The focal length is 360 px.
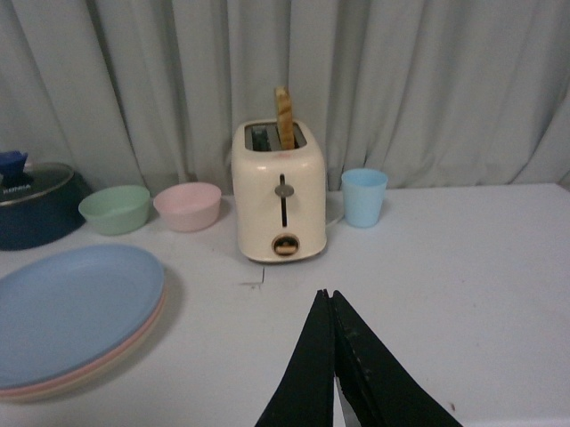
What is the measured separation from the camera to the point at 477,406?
1.099 ft

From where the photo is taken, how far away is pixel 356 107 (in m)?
0.621

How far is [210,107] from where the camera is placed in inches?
23.92

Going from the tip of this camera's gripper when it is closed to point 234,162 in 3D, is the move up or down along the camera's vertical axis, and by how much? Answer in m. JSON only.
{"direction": "up", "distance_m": 0.098}

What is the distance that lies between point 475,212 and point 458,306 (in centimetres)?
27.9

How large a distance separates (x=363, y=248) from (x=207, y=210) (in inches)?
10.63

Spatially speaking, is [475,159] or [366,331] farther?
[475,159]

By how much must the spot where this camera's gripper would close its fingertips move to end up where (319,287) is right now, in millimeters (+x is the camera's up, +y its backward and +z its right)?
(-72, -380, 38)

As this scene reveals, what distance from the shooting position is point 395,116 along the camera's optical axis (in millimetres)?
633

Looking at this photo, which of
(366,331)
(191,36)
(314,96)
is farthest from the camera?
(314,96)

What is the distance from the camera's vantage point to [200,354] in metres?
0.389

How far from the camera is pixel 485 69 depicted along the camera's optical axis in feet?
1.962

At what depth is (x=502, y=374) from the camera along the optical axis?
0.364m

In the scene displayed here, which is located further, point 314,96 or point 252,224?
point 314,96

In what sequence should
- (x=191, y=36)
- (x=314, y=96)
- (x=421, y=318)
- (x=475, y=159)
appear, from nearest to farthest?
(x=421, y=318)
(x=191, y=36)
(x=314, y=96)
(x=475, y=159)

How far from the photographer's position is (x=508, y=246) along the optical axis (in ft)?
1.846

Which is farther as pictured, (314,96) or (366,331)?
(314,96)

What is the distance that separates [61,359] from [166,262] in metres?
0.194

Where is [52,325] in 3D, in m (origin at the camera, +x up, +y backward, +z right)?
(-0.132, -0.430, -0.284)

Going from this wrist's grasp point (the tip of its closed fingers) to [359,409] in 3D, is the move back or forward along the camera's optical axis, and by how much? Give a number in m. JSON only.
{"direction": "back", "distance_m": 0.027}

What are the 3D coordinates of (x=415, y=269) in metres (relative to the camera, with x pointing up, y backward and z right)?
(-0.076, -0.516, 0.189)

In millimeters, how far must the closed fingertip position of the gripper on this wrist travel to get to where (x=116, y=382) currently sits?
352

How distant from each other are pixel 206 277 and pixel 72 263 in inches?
7.92

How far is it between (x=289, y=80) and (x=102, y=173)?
1.301 feet

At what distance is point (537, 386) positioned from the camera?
35.2 cm

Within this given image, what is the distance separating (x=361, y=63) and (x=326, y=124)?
0.112m

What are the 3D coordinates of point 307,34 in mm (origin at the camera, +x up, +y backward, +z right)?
(284, -544, 34)
